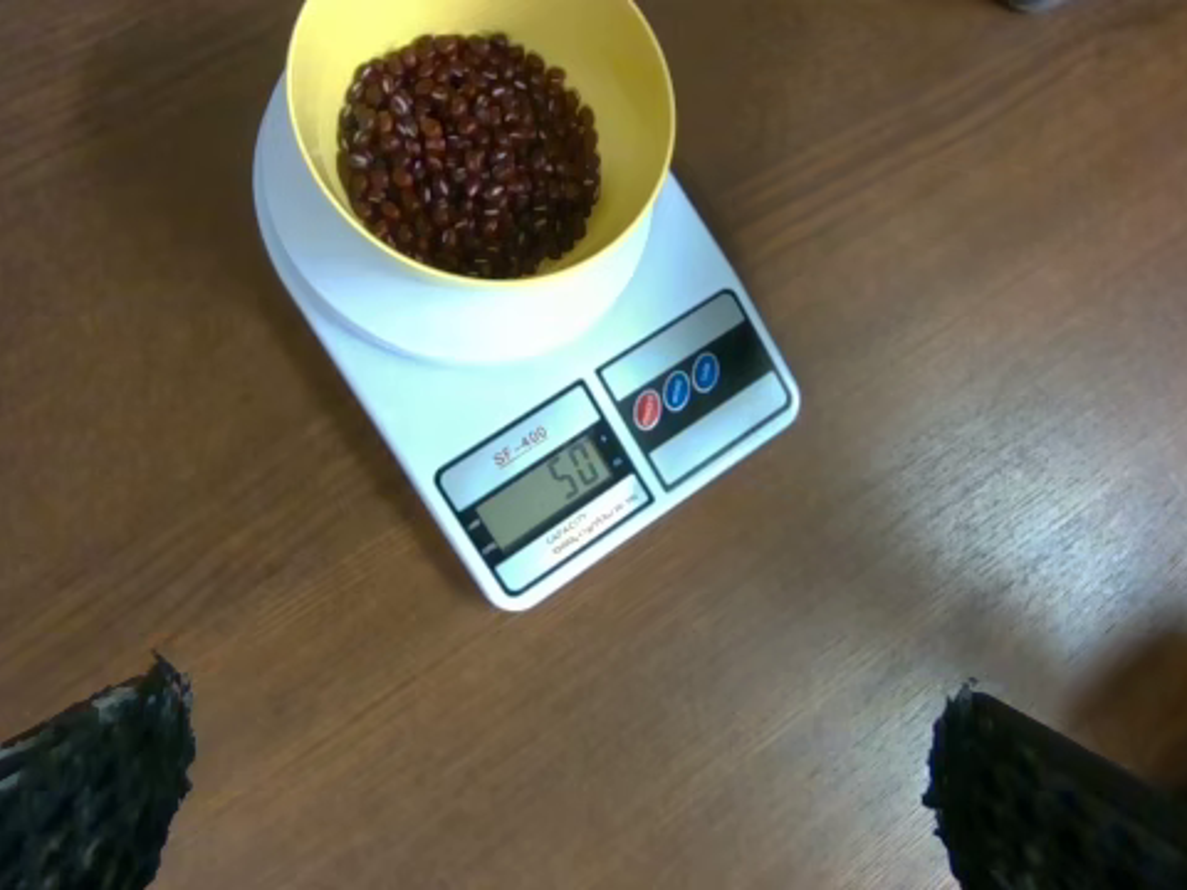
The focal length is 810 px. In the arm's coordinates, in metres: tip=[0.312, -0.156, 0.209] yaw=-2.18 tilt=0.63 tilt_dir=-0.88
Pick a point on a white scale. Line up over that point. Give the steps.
White scale: pixel (560, 419)
Where the gripper would land: (461, 614)
Offset right in the picture ≈ 0.033 m
Offset up in the picture ≈ 0.073 m
Picture right, in the arm's axes = (cos(yaw), sin(yaw)) = (cos(-2.18), sin(-2.18)) = (-0.572, -0.820)
Picture up, in the arm's axes = (-sin(yaw), cos(yaw)) = (0.820, -0.572)
Move = offset right · picture right + offset up · picture up = 0.033 · (-0.572, -0.820) + 0.073 · (0.820, -0.572) = (0.041, -0.069) m
New position = tip + move = (0.312, -0.156) + (0.041, -0.069) = (0.353, -0.225) m
Length of the move = √(0.041² + (-0.069)²) = 0.080 m
Lined up before the move (within 0.02 m)? 0.080 ≥ 0.02, so no
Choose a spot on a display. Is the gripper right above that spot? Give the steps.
Display: pixel (570, 470)
Where the gripper would land: (461, 614)
Offset right in the picture ≈ 0.038 m
Offset up in the picture ≈ 0.054 m
Picture right, in the arm's axes = (cos(yaw), sin(yaw)) = (cos(-2.18), sin(-2.18)) = (-0.572, -0.820)
Picture up, in the arm's axes = (-sin(yaw), cos(yaw)) = (0.820, -0.572)
Move = offset right · picture right + offset up · picture up = 0.038 · (-0.572, -0.820) + 0.054 · (0.820, -0.572) = (0.023, -0.062) m
New position = tip + move = (0.312, -0.156) + (0.023, -0.062) = (0.335, -0.218) m
Length of the move = √(0.023² + (-0.062)²) = 0.066 m
Lined up (within 0.02 m)? 0.066 ≥ 0.02, so no
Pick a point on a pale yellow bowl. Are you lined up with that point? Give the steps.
Pale yellow bowl: pixel (592, 40)
Where the gripper would land: (461, 614)
Offset right in the picture ≈ 0.035 m
Offset up in the picture ≈ 0.200 m
Picture right, in the arm's axes = (cos(yaw), sin(yaw)) = (cos(-2.18), sin(-2.18)) = (-0.572, -0.820)
Picture up, in the arm's axes = (-sin(yaw), cos(yaw)) = (0.820, -0.572)
Move = offset right · picture right + offset up · picture up = 0.035 · (-0.572, -0.820) + 0.200 · (0.820, -0.572) = (0.144, -0.143) m
New position = tip + move = (0.312, -0.156) + (0.144, -0.143) = (0.456, -0.299) m
Length of the move = √(0.144² + (-0.143)²) = 0.203 m
Lined up (within 0.02 m)? 0.203 ≥ 0.02, so no
